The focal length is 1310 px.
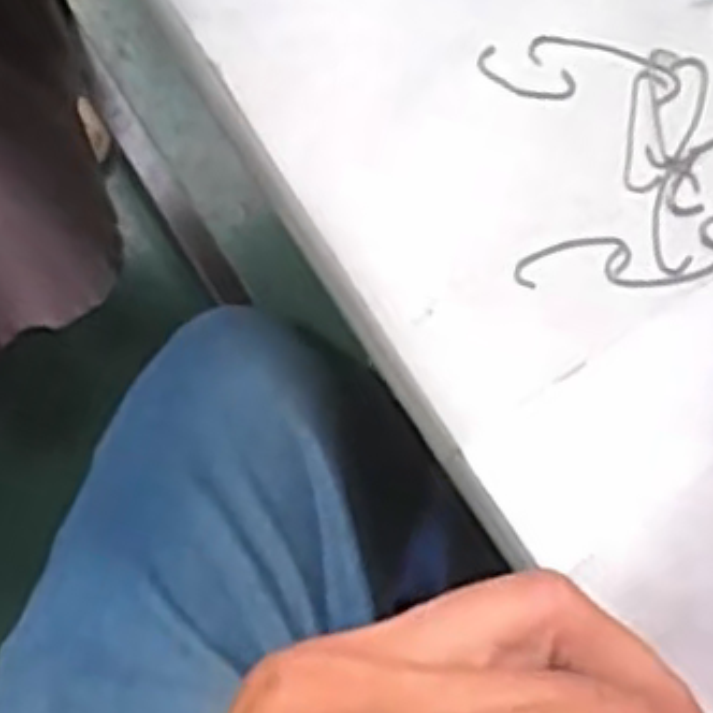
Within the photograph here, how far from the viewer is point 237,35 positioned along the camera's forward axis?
16.58 inches

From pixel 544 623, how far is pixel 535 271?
0.20 m

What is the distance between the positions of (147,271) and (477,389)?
0.83 meters

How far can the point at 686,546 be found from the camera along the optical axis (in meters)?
0.39

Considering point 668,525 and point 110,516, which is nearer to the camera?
point 668,525

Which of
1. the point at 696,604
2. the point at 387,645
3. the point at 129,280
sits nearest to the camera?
the point at 387,645

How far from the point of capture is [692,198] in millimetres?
410

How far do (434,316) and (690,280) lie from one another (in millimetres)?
80

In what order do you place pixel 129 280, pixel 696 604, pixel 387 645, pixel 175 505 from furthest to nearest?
pixel 129 280 → pixel 175 505 → pixel 696 604 → pixel 387 645

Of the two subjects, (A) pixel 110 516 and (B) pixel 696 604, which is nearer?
(B) pixel 696 604

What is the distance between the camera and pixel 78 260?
879 millimetres

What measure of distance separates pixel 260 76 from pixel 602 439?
0.516 feet

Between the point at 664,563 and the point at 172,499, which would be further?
the point at 172,499

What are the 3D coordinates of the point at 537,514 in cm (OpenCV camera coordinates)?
(5.4, 4.6, 39.2)

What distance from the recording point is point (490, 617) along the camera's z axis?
0.714ft

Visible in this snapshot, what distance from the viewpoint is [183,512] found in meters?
0.51

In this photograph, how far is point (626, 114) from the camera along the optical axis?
41.8cm

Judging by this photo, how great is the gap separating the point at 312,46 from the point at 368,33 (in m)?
0.02

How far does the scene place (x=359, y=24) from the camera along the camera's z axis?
426 mm

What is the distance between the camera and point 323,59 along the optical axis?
421mm

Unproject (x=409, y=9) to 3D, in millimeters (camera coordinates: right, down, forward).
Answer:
(18, -116, 429)

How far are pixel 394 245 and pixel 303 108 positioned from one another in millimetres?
54

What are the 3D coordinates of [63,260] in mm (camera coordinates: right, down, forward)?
(-194, -63, 862)
